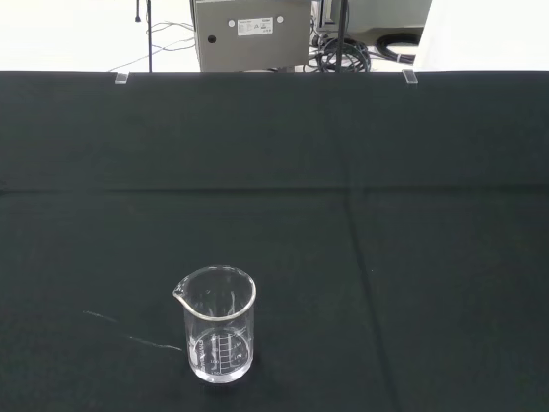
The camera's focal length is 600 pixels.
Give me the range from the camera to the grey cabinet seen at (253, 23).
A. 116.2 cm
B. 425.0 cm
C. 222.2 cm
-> C
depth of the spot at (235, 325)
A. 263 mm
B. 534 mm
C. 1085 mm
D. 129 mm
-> B
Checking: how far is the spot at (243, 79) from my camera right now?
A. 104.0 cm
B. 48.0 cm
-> A
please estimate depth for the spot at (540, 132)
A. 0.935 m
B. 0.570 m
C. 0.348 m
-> A
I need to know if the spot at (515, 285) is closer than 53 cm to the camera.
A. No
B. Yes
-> A
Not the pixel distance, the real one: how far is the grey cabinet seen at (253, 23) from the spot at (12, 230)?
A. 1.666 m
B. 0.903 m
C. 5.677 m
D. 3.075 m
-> A
